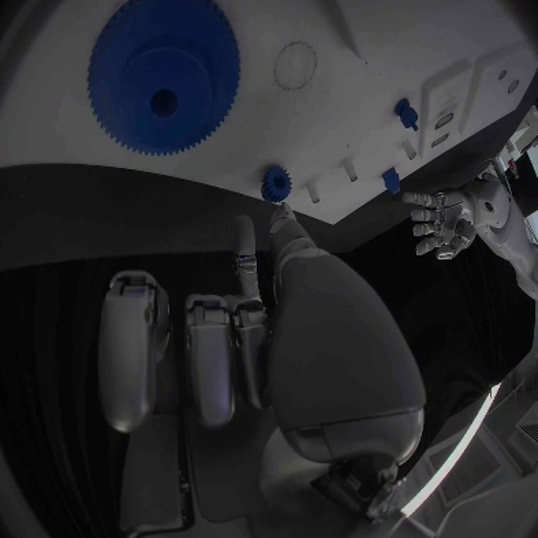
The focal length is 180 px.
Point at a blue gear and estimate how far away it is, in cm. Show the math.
Pixel: (276, 185)
Edge pixels: (263, 180), (292, 189)
Size in the image = sqrt((292 - 263)**2 + (189 - 180)**2) = 30 px
Physical size ~ 2.4 cm
Distance from the camera = focal length * physical size / size in the image = 180 * 2.4 / 30 = 14.4 cm
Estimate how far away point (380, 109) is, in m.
0.108
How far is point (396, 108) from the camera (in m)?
0.105
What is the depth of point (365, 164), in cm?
17.3
